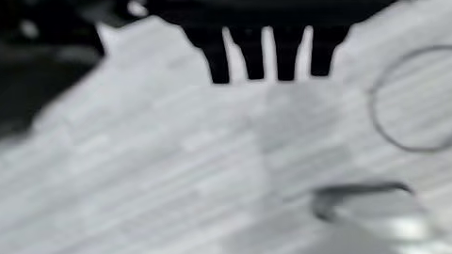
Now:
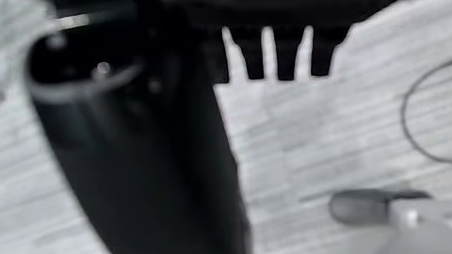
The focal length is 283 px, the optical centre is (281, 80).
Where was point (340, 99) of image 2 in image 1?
[312, 100]
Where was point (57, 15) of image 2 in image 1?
moved
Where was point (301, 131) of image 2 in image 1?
[279, 134]
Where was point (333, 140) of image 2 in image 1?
[309, 140]
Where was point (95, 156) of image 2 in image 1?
moved
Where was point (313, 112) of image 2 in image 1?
[288, 115]
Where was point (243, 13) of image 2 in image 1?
on the gripper
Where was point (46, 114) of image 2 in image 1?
on the gripper
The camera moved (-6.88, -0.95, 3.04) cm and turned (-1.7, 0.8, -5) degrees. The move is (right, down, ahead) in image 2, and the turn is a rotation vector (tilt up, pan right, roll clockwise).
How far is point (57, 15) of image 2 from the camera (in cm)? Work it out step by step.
In image 1: it moved, so can't triangulate
Depth by eye ≈ 5.7 cm
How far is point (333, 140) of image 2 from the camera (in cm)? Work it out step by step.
In image 1: (309, 140)
Lens distortion: small
With the camera's turn undone = (309, 140) rotated by (1.7, -0.8, 5) degrees = (300, 133)
Shift in x = 300 - 333 = -33 px
Pixels from centre = 300 - 281 = 19 px
Depth = (focal length × move right - pixels from centre × move ahead) / shift = (283 × (-6.88) - 19 × 3.04) / (-33) = (-1947.04 - 57.76) / (-33) = -2004.8 / (-33) = 60.8 cm
